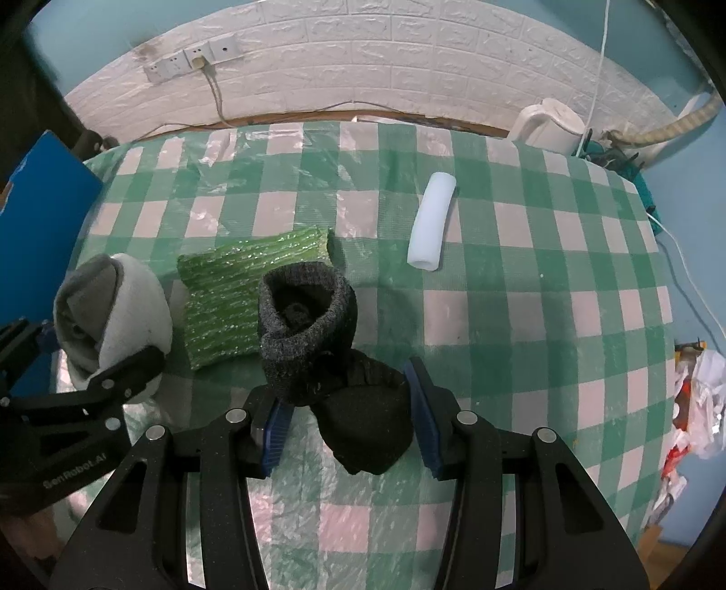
Tell me the distance between the camera and point <199, 183>. Answer in cm.
19.4
When you look at this photo, can you tell me which of the two, point <171, 108> or point <335, 520>, is positioned farther away from the camera that took it?
point <171, 108>
Which is nearest the camera out of point <516, 87> and point <279, 316>?
point <279, 316>
How much distance separates the camera from point <282, 463>? Answer in cm.
14.3
i need the depth for point <198, 144>
Answer in cm.
19.5
What's the 3D distance point <282, 463> to point <516, 87>? Answer in cm.
84.8
